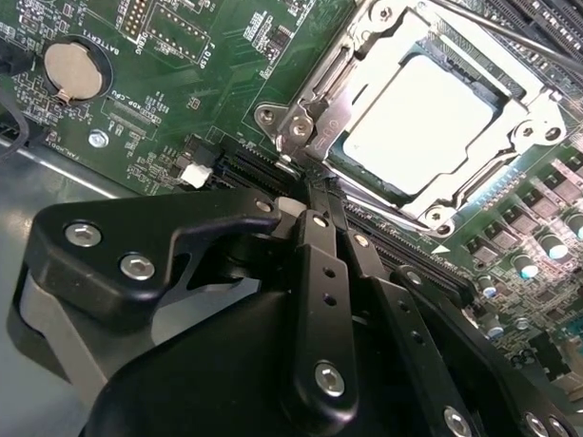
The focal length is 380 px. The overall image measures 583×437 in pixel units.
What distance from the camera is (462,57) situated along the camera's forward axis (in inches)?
4.93

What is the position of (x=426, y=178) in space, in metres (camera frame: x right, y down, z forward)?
(0.053, -0.016, 0.149)

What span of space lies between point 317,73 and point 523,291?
15.3 centimetres

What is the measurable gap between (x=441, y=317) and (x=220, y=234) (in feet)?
0.212

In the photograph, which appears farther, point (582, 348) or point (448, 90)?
point (582, 348)

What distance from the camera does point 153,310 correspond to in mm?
70

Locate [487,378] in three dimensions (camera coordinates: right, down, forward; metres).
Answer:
(0.046, 0.037, 0.088)

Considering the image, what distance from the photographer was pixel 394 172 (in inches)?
5.77

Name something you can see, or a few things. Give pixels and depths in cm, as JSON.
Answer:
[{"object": "thin locking lever", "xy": [529, 43], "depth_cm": 12.4}, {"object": "coin battery", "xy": [70, 68], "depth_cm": 13.0}, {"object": "cpu cover", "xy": [496, 157], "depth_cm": 14.6}]

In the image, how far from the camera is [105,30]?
0.421 feet

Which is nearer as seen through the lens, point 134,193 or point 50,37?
point 50,37

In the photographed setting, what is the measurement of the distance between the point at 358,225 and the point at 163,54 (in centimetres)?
10.3

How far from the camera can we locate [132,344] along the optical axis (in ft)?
0.222

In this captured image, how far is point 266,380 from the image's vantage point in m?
0.065

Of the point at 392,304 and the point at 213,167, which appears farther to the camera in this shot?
the point at 213,167

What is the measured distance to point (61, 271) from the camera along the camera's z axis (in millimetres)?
65

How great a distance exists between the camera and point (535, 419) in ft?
0.258
